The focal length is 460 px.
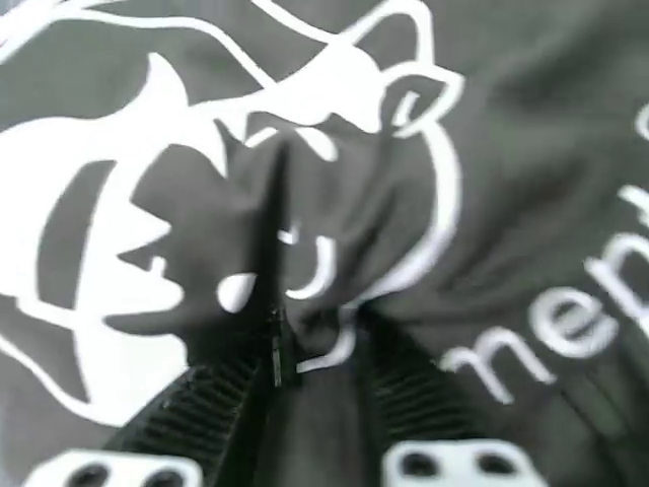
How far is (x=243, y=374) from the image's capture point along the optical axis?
9.9 centimetres

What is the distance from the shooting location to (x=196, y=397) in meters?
0.093

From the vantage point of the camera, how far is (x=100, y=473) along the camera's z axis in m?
0.074

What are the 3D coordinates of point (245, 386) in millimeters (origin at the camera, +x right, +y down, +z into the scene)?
(-14, 31, 96)

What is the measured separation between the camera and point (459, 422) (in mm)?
86

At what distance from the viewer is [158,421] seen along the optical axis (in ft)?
0.284

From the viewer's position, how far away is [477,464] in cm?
7.4

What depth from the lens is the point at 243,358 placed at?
0.104 meters

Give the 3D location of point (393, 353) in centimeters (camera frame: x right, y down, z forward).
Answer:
(1.8, 2.6, 10.5)

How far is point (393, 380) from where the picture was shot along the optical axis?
0.315 ft

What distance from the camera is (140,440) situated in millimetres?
83

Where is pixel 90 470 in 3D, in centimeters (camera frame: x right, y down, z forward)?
(-3.5, 3.7, 7.3)
